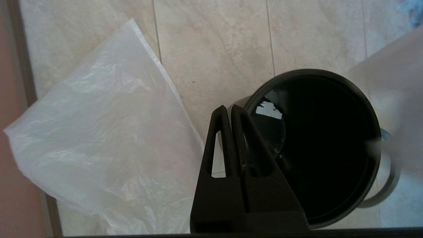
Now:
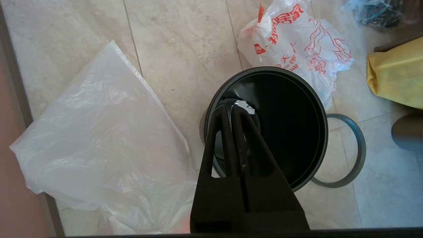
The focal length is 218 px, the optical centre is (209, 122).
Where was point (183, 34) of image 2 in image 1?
[211, 20]
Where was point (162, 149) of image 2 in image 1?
[176, 152]
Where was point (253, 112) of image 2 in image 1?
[280, 117]
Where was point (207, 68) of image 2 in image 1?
[234, 61]
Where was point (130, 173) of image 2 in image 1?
[137, 178]
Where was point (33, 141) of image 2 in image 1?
[31, 126]
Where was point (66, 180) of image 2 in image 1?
[63, 178]
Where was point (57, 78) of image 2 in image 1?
[67, 55]
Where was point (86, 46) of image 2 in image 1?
[102, 22]
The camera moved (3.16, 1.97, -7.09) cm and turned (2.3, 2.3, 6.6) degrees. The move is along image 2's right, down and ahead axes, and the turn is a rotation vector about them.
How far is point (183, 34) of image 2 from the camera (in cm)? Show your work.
Same point in image 1: (211, 20)
Lens distortion: small
Without the rotation = (211, 20) rotated by (-2.3, -2.3, -6.6) degrees = (191, 31)
Shift in x = 191 − 183 = 8 px, too small to triangulate
Depth by eye ≈ 65.6 cm
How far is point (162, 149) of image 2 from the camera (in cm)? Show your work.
Same point in image 1: (176, 152)
Lens distortion: small
Without the rotation = (176, 152) rotated by (-2.3, -2.3, -6.6) degrees = (171, 165)
Shift in y = 165 − 149 = 16 px
Pixels from centre = 165 − 122 = 43 px
Depth = (focal length × move down − pixels from centre × move ahead) ÷ shift = (218 × 1.97 − 43 × (-7.09)) ÷ 16 = (429.46 − (-304.87)) ÷ 16 = 734.33 ÷ 16 = 45.9 cm
